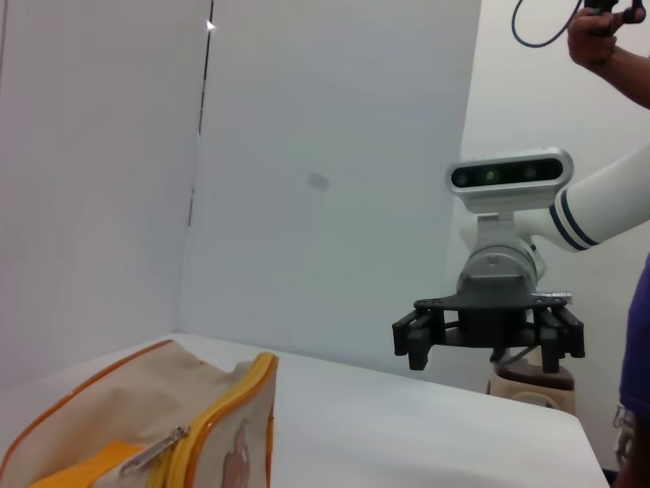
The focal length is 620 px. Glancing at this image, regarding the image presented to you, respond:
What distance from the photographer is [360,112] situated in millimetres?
854

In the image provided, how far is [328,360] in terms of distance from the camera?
87.8cm

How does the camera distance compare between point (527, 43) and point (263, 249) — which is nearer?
point (263, 249)

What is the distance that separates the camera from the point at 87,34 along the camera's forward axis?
664 millimetres

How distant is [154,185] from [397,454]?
463mm

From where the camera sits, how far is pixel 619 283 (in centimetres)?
148.3

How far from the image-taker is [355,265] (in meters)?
0.866

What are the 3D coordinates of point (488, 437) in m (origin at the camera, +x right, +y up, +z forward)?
(0.176, -0.198, 0.647)

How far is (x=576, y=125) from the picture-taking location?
146.0cm

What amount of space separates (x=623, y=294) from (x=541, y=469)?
3.411 ft

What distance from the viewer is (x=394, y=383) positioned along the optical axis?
2.610ft

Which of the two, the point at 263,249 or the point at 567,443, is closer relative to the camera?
the point at 567,443

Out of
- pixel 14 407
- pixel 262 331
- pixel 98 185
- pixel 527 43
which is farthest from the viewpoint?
pixel 527 43

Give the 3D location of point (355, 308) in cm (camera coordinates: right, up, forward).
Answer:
(5.3, -8.7, 86.7)

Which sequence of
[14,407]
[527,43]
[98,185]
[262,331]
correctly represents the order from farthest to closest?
[527,43] > [262,331] > [98,185] > [14,407]

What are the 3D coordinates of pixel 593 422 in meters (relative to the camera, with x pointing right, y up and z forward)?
(0.668, -0.427, 1.517)

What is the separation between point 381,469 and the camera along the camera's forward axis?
0.536m

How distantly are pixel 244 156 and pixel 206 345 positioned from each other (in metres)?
0.273

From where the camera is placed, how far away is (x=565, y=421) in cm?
73.5

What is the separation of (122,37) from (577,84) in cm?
111.9

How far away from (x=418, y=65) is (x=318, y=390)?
445 mm

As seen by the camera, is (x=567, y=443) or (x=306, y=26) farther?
(x=306, y=26)

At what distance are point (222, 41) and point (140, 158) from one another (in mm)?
223
